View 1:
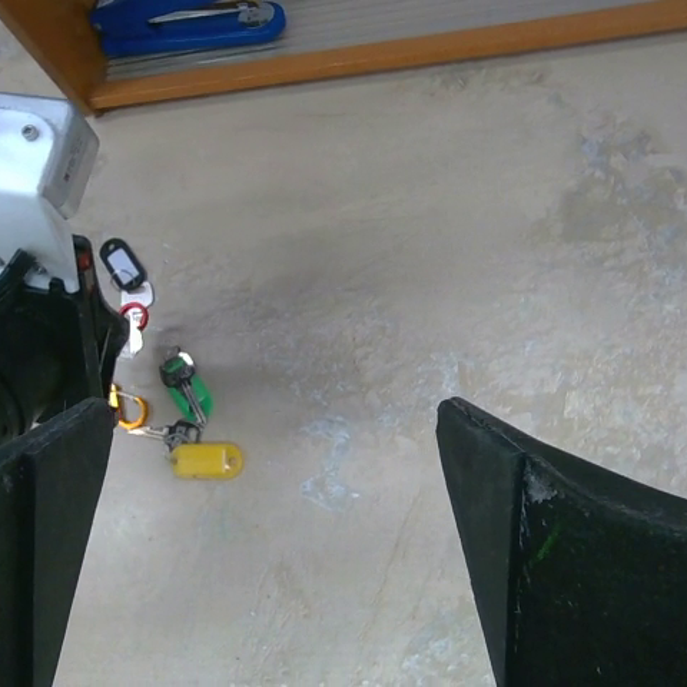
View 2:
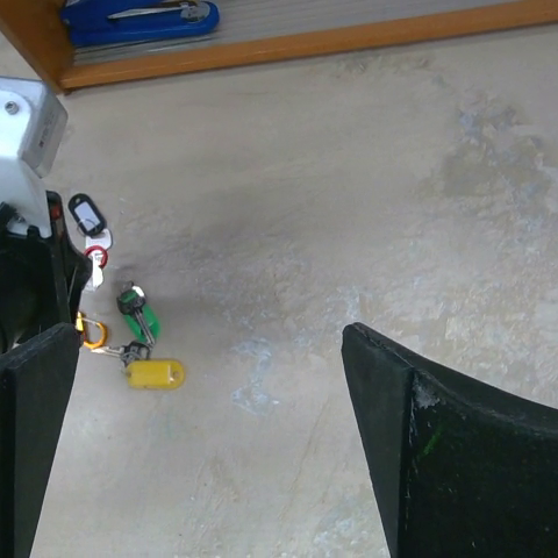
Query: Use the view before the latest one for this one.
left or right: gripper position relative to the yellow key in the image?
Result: right
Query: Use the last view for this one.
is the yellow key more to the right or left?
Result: left
